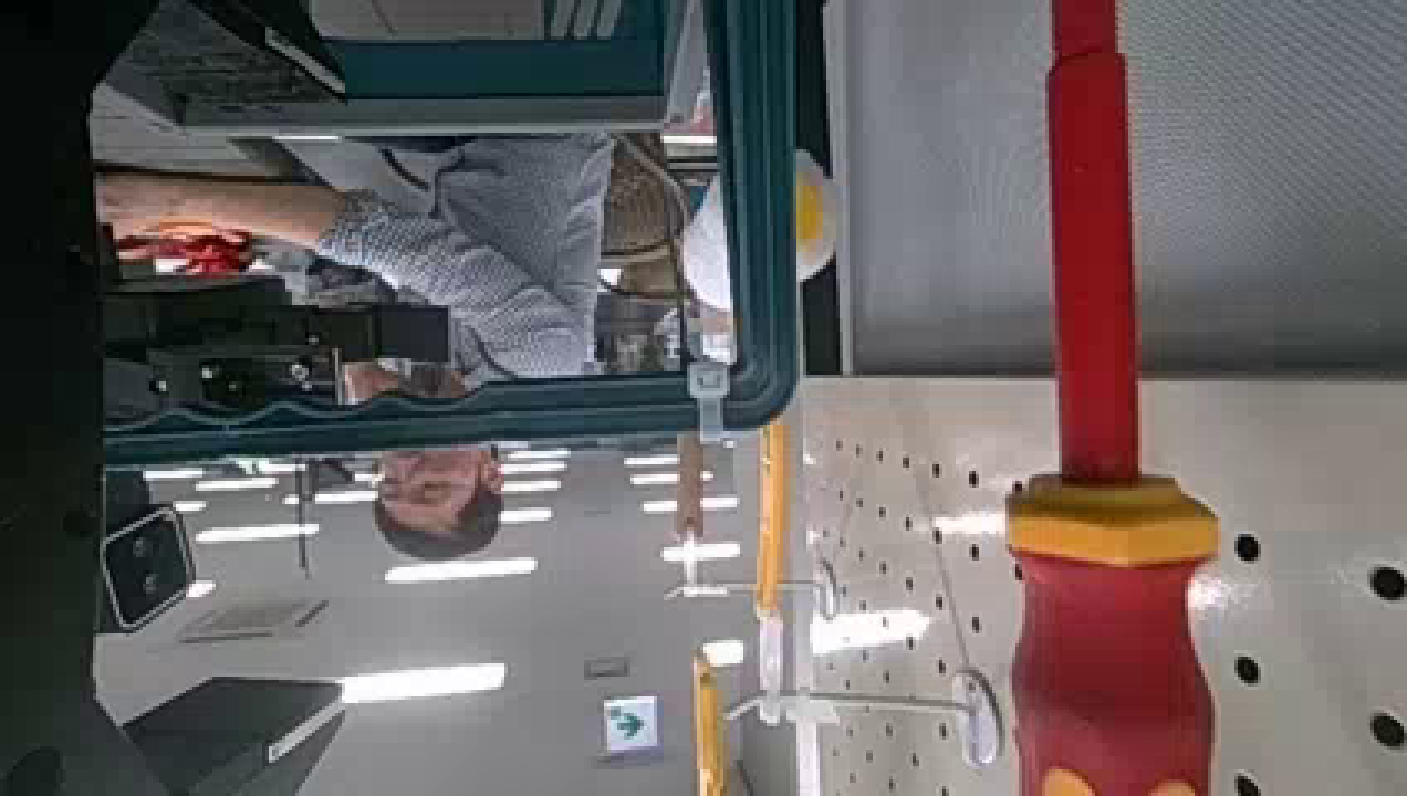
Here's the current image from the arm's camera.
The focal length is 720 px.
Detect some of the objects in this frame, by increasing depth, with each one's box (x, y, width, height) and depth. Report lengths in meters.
- red yellow screwdriver: [1009, 0, 209, 796]; 0.087 m
- white pegboard: [803, 378, 604, 418]; 0.155 m
- white yellow round object: [796, 149, 44, 133]; 0.221 m
- yellow handled tool: [753, 421, 37, 199]; 0.260 m
- metal pegboard hook: [723, 670, 282, 99]; 0.284 m
- black camera: [100, 507, 96, 126]; 0.309 m
- yellow handled tool: [694, 653, 33, 143]; 0.424 m
- green exit sign: [604, 696, 56, 60]; 3.107 m

